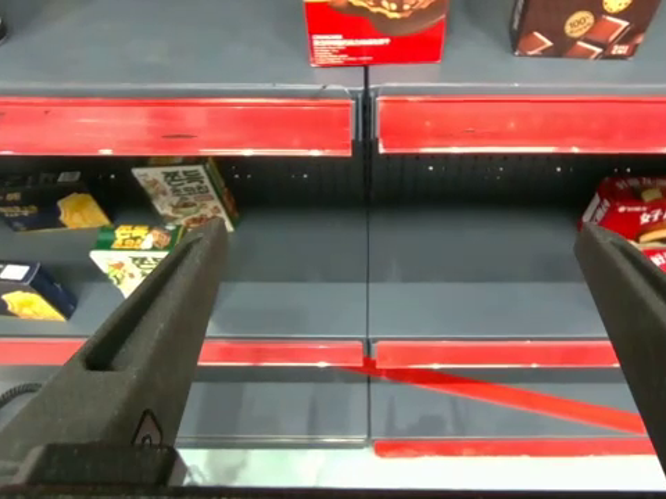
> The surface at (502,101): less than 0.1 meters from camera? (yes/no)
no
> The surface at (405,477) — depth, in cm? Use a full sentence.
From the lens, the surface at (405,477) is about 90.5 centimeters away.
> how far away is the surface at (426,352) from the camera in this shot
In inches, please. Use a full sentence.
The surface at (426,352) is at a depth of 23.8 inches.
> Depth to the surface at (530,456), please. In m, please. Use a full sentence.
In this image, the depth of the surface at (530,456) is roughly 0.895 meters.
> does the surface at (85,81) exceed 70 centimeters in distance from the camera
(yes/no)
no
